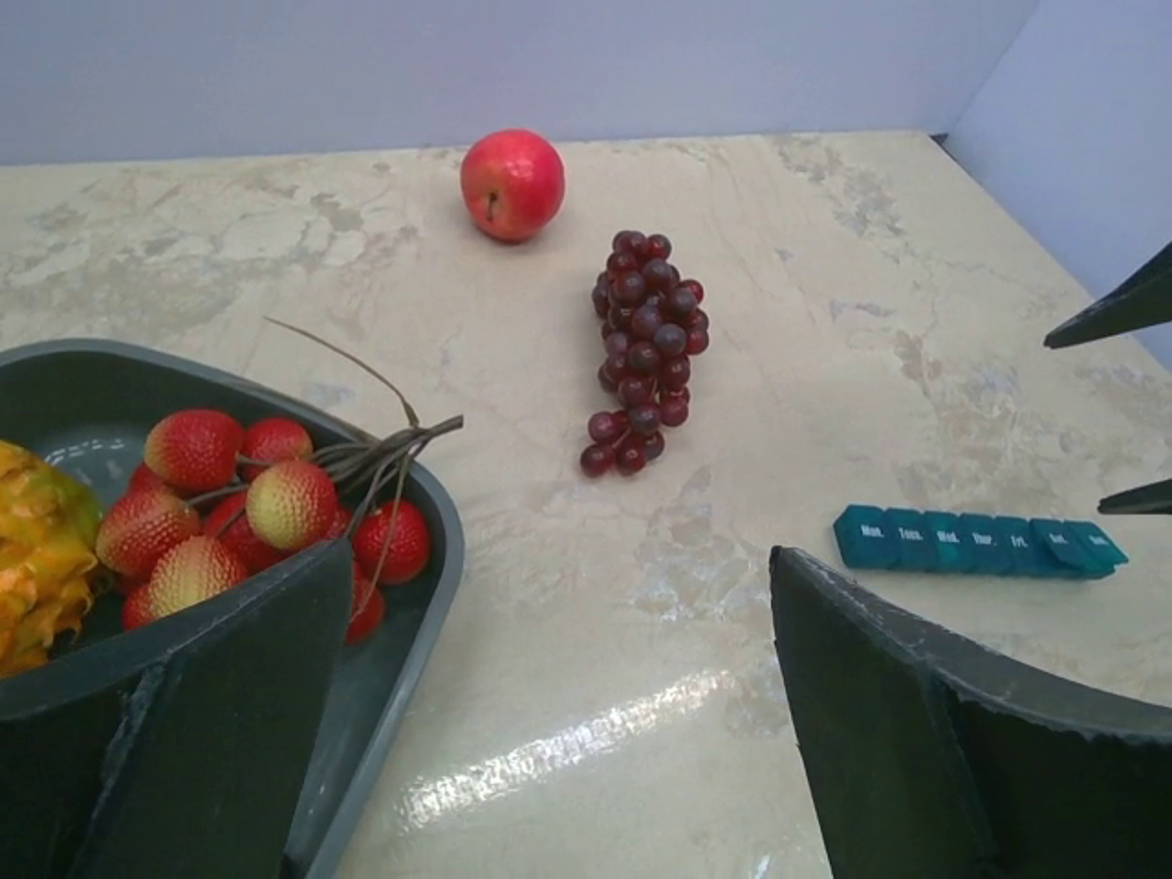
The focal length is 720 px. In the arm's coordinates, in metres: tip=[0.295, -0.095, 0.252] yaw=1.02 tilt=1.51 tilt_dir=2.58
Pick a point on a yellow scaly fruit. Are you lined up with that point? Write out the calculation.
Yellow scaly fruit: at (37, 552)
Where the gripper would land if it went straight down: (474, 805)
Error right in the picture ≈ -0.182 m
Error up in the picture ≈ 0.064 m
Picture right, in the arm's axes = (cos(yaw), sin(yaw)) = (cos(1.02), sin(1.02)) = (0.523, 0.852)
Picture up, in the arm's axes = (-sin(yaw), cos(yaw)) = (-0.852, 0.523)
Move = error right × picture right + error up × picture up = -0.182 × (0.523, 0.852) + 0.064 × (-0.852, 0.523) = (-0.150, -0.122) m
Target = tip + move = (0.295, -0.095) + (-0.150, -0.122) = (0.145, -0.217) m
Distance to move = √((-0.150)² + (-0.122)²) = 0.193 m
Lined up (within 0.02 m)? 0.193 ≥ 0.02, so no
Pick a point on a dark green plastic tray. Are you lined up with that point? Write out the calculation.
Dark green plastic tray: at (110, 412)
Where the gripper would land if it went straight down: (474, 805)
Error right in the picture ≈ -0.212 m
Error up in the picture ≈ 0.174 m
Picture right, in the arm's axes = (cos(yaw), sin(yaw)) = (cos(1.02), sin(1.02)) = (0.523, 0.852)
Picture up, in the arm's axes = (-sin(yaw), cos(yaw)) = (-0.852, 0.523)
Move = error right × picture right + error up × picture up = -0.212 × (0.523, 0.852) + 0.174 × (-0.852, 0.523) = (-0.259, -0.090) m
Target = tip + move = (0.295, -0.095) + (-0.259, -0.090) = (0.036, -0.185) m
Distance to move = √((-0.259)² + (-0.090)²) = 0.274 m
Lined up (within 0.02 m)? 0.274 ≥ 0.02, so no
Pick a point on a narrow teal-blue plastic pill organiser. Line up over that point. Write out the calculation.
Narrow teal-blue plastic pill organiser: at (980, 542)
Where the gripper would land if it went straight down: (474, 805)
Error right in the picture ≈ 0.313 m
Error up in the picture ≈ 0.164 m
Picture right, in the arm's axes = (cos(yaw), sin(yaw)) = (cos(1.02), sin(1.02)) = (0.523, 0.852)
Picture up, in the arm's axes = (-sin(yaw), cos(yaw)) = (-0.852, 0.523)
Move = error right × picture right + error up × picture up = 0.313 × (0.523, 0.852) + 0.164 × (-0.852, 0.523) = (0.024, 0.352) m
Target = tip + move = (0.295, -0.095) + (0.024, 0.352) = (0.319, 0.257) m
Distance to move = √(0.024² + 0.352²) = 0.353 m
Lined up already (within 0.02 m)? 0.353 ≥ 0.02, so no
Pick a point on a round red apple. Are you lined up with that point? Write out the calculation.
Round red apple: at (510, 184)
Where the gripper would land if it went straight down: (474, 805)
Error right in the picture ≈ -0.020 m, after correcting for the viewing angle (in raw pixels, the point is right of the landing spot)
Error up in the picture ≈ 0.392 m
Picture right, in the arm's axes = (cos(yaw), sin(yaw)) = (cos(1.02), sin(1.02)) = (0.523, 0.852)
Picture up, in the arm's axes = (-sin(yaw), cos(yaw)) = (-0.852, 0.523)
Move = error right × picture right + error up × picture up = -0.020 × (0.523, 0.852) + 0.392 × (-0.852, 0.523) = (-0.344, 0.188) m
Target = tip + move = (0.295, -0.095) + (-0.344, 0.188) = (-0.049, 0.093) m
Distance to move = √((-0.344)² + 0.188²) = 0.392 m
Lined up (within 0.02 m)? 0.392 ≥ 0.02, so no
